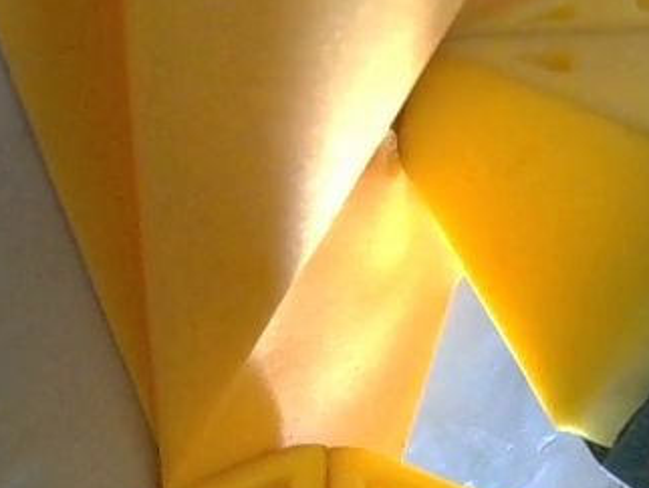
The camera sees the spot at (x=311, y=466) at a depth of 3 inches.
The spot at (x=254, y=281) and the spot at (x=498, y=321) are 1 inch apart.
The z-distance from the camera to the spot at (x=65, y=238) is 2 inches.
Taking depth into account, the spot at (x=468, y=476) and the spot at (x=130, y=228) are 4 inches apart.
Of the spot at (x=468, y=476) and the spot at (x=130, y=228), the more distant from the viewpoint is the spot at (x=468, y=476).
